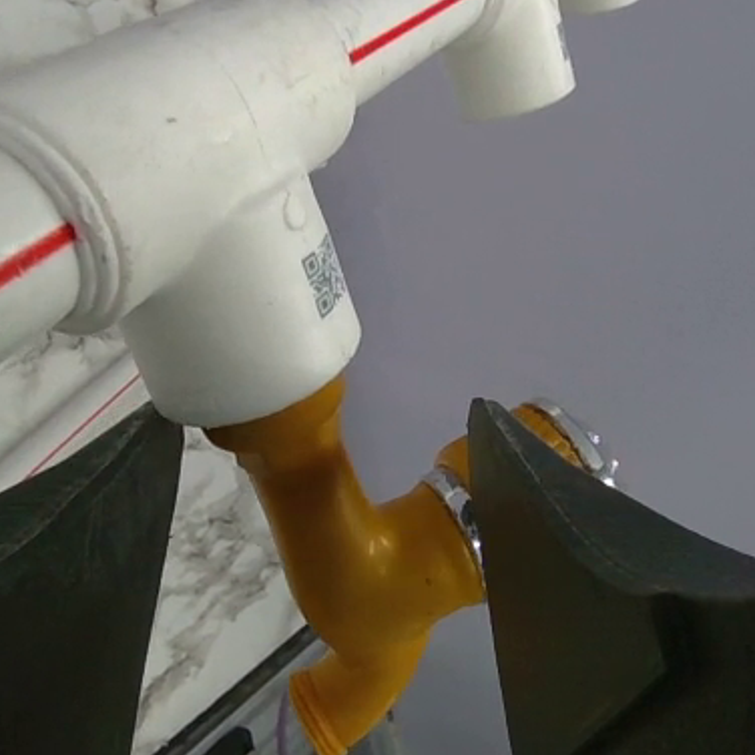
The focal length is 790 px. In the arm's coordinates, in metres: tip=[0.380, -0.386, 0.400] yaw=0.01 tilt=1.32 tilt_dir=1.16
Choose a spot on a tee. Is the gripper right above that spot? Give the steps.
Tee: pixel (235, 207)
Spot straight below the gripper: left of the picture
Gap right in the picture ≈ -0.040 m (measured parallel to the ground, though from here the point appears right of the landing spot)
Gap up in the picture ≈ 0.026 m
Picture right, in the arm's axes = (cos(yaw), sin(yaw)) = (cos(0.01), sin(0.01)) = (1.000, 0.010)
Picture up, in the arm's axes = (-sin(yaw), cos(yaw)) = (-0.010, 1.000)
Move = gap right · picture right + gap up · picture up = -0.040 · (1.000, 0.010) + 0.026 · (-0.010, 1.000) = (-0.040, 0.026) m
Target = tip + move = (0.380, -0.386) + (-0.040, 0.026) = (0.340, -0.360) m
Distance to move = √((-0.040)² + 0.026²) = 0.048 m
Lined up (within 0.02 m)? 0.048 ≥ 0.02, so no
